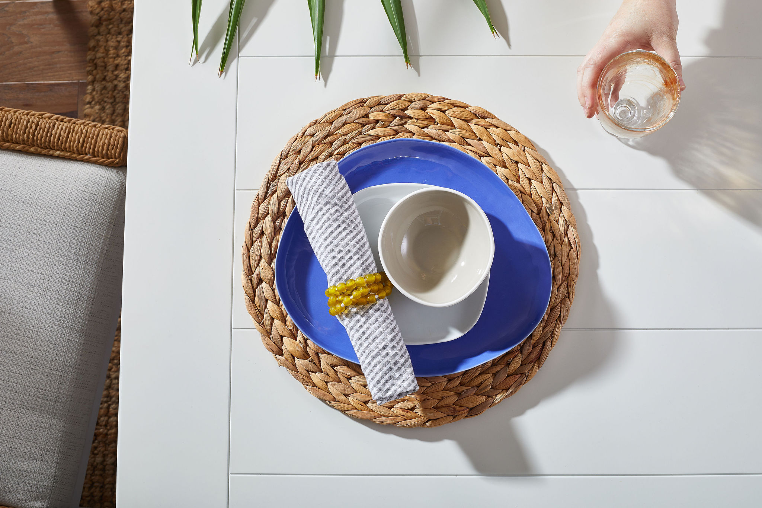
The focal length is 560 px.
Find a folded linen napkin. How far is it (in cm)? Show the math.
Location: (352, 264)
Opposite edges: (311, 168), (398, 396)
Size in pixels = sqrt((398 - 311)**2 + (396 - 168)**2) = 244 px
Actual size ~ 24.4 cm
Depth = focal length * actual size / size in pixels = 560 * 24.4 / 244 = 56.0 cm
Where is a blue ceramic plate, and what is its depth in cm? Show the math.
Location: (506, 272)
Opposite edges: (279, 244), (549, 267)
Size in pixels = sqrt((549 - 279)**2 + (267 - 244)**2) = 271 px
Actual size ~ 29.5 cm
Depth = focal length * actual size / size in pixels = 560 * 29.5 / 271 = 61.0 cm
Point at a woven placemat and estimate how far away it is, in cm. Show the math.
Location: (464, 139)
Opposite edges: (370, 419), (448, 100)
Size in pixels = sqrt((448 - 370)**2 + (419 - 100)**2) = 328 px
Actual size ~ 36.8 cm
Depth = focal length * actual size / size in pixels = 560 * 36.8 / 328 = 62.8 cm
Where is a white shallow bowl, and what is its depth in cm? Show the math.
Location: (402, 305)
Opposite edges: (368, 188), (450, 339)
Size in pixels = sqrt((450 - 368)**2 + (339 - 188)**2) = 172 px
Actual size ~ 18.0 cm
Depth = focal length * actual size / size in pixels = 560 * 18.0 / 172 = 58.6 cm
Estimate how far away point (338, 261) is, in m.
0.553
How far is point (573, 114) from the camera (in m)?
0.659
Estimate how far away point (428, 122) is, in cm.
63.4
